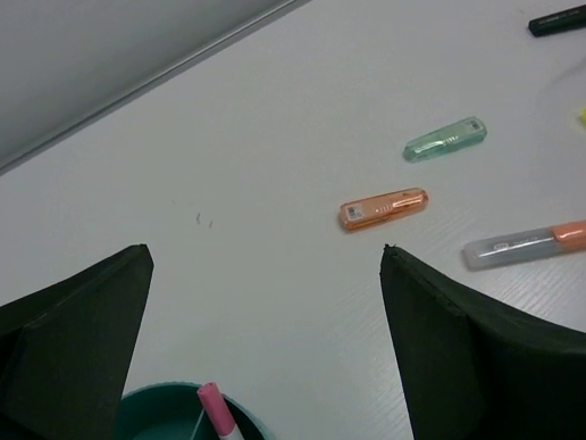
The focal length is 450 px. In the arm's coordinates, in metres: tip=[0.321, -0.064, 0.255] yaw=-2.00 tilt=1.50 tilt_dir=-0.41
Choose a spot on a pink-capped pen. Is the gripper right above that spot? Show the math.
Pink-capped pen: at (223, 430)
Where the gripper would land: (336, 409)
Gap right in the picture ≈ -0.058 m
Gap up in the picture ≈ -0.028 m
Picture right, in the arm's axes = (cos(yaw), sin(yaw)) = (cos(-2.00), sin(-2.00)) = (-0.416, -0.909)
Picture up, in the arm's axes = (-sin(yaw), cos(yaw)) = (0.909, -0.416)
Move = gap right × picture right + gap up × picture up = -0.058 × (-0.416, -0.909) + (-0.028) × (0.909, -0.416) = (-0.001, 0.064) m
Target = tip + move = (0.321, -0.064) + (-0.001, 0.064) = (0.320, 0.000) m
Length of the move = √((-0.001)² + 0.064²) = 0.064 m
Lined up (within 0.02 m)? 0.064 ≥ 0.02, so no
